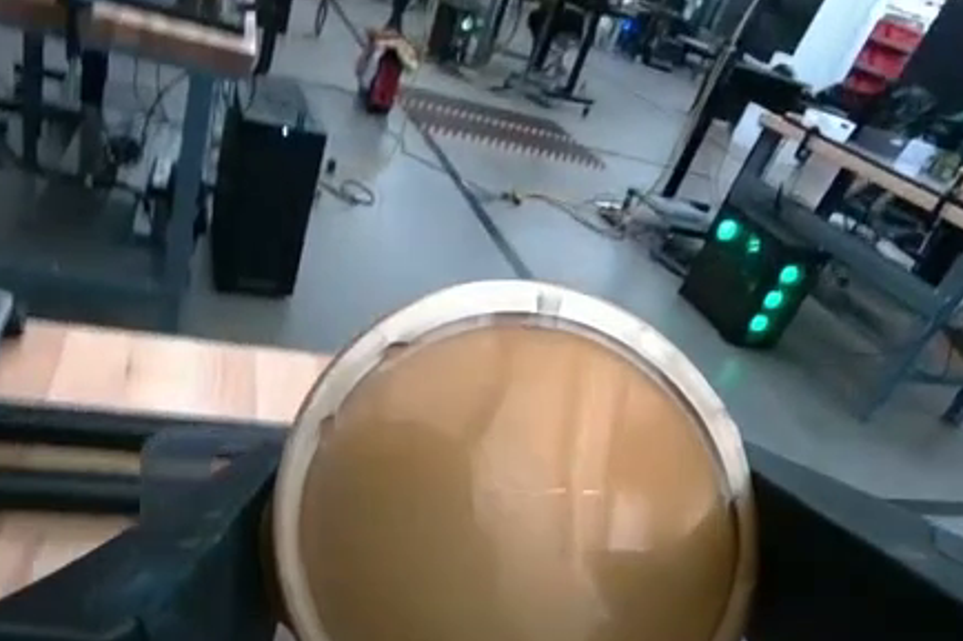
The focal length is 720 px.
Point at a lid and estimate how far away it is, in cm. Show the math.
Position in the image: (515, 511)
Endpoints: (273, 521), (753, 515)
Span in the image = √((753 − 273)² + (521 − 515)²) = 480 px
Real span ≈ 5.7 cm
Depth = focal length × real span / span in the image = 720 × 5.7 / 480 = 8.6 cm
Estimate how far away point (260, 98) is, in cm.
242.1
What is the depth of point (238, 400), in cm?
55.1
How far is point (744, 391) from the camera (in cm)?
292.6
